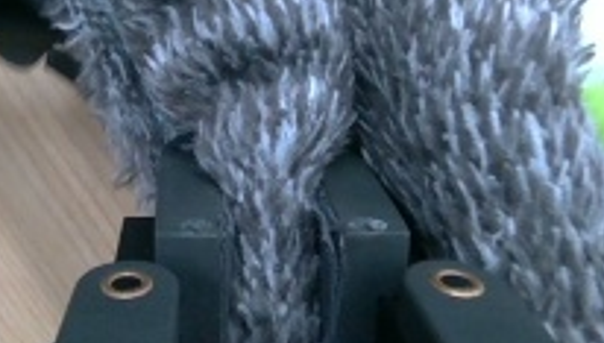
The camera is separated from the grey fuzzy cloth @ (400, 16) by 89mm.
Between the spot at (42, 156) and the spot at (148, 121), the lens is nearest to the spot at (148, 121).
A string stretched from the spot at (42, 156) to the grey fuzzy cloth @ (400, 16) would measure 134mm.
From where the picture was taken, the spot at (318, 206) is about 86mm away.
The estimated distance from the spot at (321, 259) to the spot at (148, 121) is 32mm.
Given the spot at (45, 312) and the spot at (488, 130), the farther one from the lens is the spot at (45, 312).
